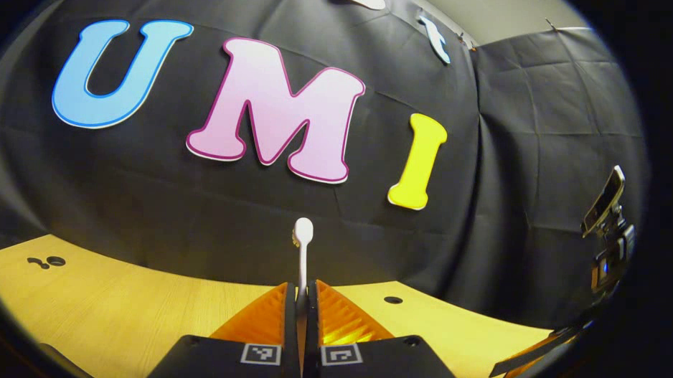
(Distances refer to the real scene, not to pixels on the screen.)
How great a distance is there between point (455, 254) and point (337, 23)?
0.98m

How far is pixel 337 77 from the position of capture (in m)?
0.49

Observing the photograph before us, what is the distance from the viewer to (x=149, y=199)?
328 millimetres

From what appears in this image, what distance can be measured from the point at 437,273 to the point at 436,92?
29.15 inches

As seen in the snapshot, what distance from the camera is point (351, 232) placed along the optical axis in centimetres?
55.0

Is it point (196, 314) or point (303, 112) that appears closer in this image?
point (196, 314)

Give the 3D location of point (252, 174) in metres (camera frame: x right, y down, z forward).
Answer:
(-0.163, -0.032, 0.424)

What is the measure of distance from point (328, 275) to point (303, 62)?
1.892 ft

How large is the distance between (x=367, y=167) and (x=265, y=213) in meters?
0.27

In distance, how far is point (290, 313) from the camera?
0.310 ft

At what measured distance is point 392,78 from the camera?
1.887ft

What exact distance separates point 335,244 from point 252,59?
508mm

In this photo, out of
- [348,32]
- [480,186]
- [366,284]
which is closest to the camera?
[348,32]

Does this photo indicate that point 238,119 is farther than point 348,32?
No

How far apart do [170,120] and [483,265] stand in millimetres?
1078

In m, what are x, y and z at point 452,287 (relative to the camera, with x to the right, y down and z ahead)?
(0.477, 0.439, 0.757)

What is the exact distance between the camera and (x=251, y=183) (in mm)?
426

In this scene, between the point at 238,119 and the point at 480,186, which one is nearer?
the point at 238,119

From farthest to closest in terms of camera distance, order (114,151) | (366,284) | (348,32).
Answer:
(366,284) → (348,32) → (114,151)

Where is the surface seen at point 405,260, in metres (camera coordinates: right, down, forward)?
(0.224, 0.255, 0.674)

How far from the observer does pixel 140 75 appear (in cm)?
27.1

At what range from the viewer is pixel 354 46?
0.50m

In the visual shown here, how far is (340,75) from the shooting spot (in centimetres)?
49.2
